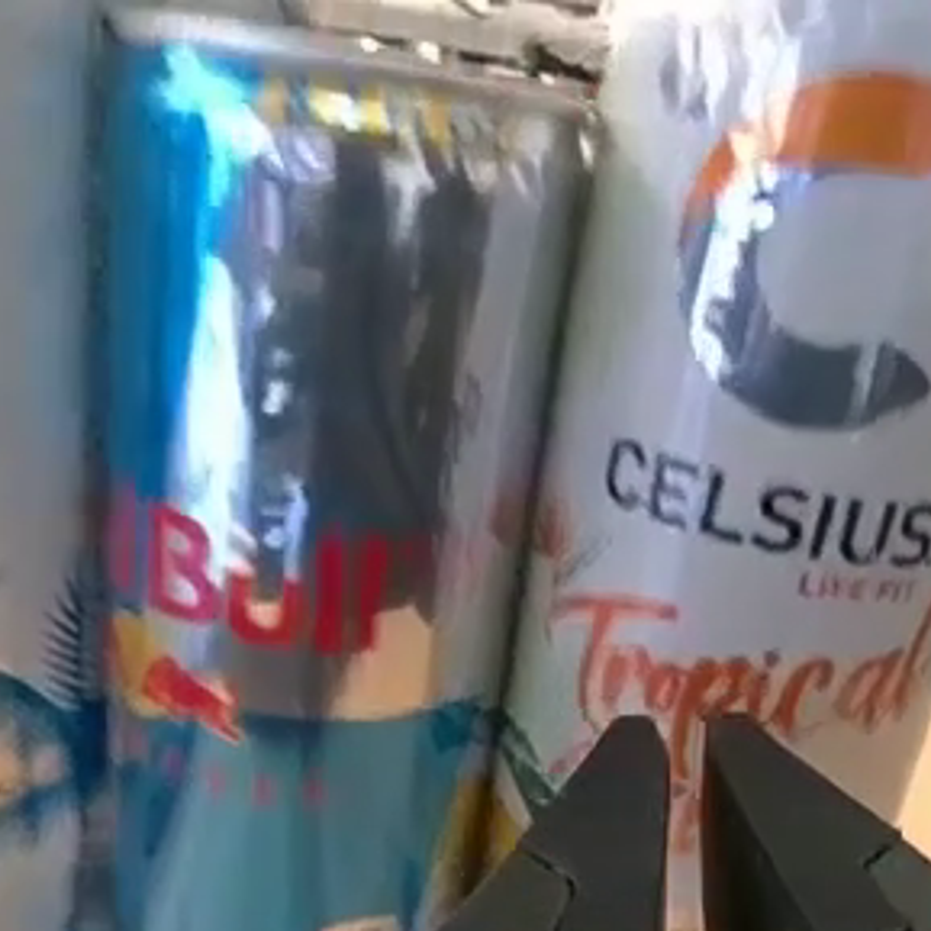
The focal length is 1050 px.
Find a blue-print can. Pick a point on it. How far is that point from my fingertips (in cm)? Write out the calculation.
Where the fingertips would meet: at (670, 771), depth: about 11.0 cm
Blue-print can: at (349, 178), depth: about 10.2 cm
Ahead = object depth - fingertip depth = 10.2 - 11.0 = -0.8 cm
Right of the fingertips: about -3.2 cm
Down from the fingertips: about -5.9 cm
Straight-line distance = sqrt(ahead^2 + right^2 + down^2) = sqrt((-0.8)^2 + (-3.2)^2 + (-5.9)^2) = 6.8 cm
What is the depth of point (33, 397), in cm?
12.6
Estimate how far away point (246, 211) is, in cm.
10.3
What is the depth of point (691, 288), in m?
0.105
